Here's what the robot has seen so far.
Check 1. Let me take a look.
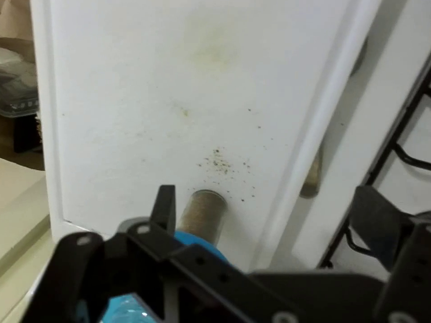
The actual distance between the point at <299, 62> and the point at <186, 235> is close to 164 mm.
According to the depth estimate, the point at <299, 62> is 269 mm from the camera.
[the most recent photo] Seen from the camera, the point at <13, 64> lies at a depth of 534 mm.
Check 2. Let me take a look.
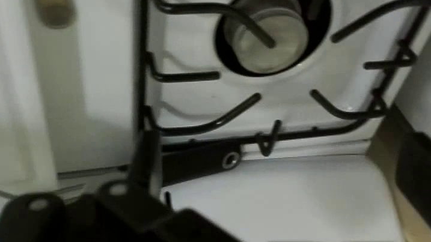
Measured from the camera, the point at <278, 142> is 456 mm away.
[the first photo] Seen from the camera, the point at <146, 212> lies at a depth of 383 mm.
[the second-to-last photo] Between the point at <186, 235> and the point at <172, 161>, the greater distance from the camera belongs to the point at <172, 161>.
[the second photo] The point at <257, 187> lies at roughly 455 mm from the camera.
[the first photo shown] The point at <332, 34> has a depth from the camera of 254 mm.
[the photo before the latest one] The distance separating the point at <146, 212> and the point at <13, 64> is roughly 371 mm.
